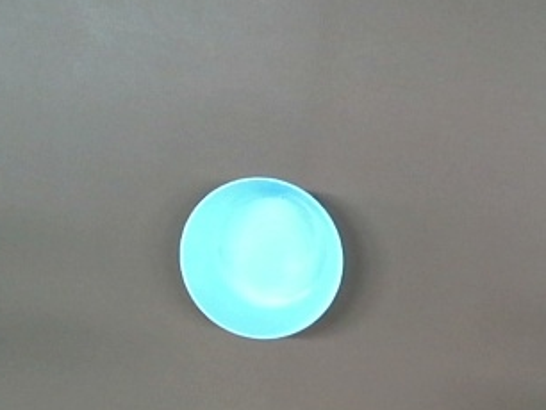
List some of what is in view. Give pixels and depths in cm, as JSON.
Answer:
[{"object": "blue bowl", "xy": [264, 257], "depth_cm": 54.6}]

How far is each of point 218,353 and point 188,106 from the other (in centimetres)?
19.8

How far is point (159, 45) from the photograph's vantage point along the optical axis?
0.551 metres

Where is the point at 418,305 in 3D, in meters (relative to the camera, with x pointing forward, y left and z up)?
(0.531, -0.114, -0.080)

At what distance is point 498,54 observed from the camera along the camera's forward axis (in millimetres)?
502

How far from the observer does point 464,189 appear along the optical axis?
51.6 centimetres

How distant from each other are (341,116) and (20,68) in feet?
0.822

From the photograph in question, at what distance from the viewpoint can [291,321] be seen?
1.706 ft

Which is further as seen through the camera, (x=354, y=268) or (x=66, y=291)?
(x=66, y=291)

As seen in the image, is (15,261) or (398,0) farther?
(15,261)

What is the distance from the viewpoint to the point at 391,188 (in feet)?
1.729

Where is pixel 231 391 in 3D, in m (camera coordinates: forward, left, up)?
(0.568, 0.034, -0.153)

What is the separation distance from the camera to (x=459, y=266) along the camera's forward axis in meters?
0.522

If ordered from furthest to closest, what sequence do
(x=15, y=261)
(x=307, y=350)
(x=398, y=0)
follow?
1. (x=15, y=261)
2. (x=307, y=350)
3. (x=398, y=0)

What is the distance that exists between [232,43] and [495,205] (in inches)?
9.19

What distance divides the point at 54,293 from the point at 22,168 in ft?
0.335

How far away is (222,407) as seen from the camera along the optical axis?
570mm

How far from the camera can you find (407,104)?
51.9 cm
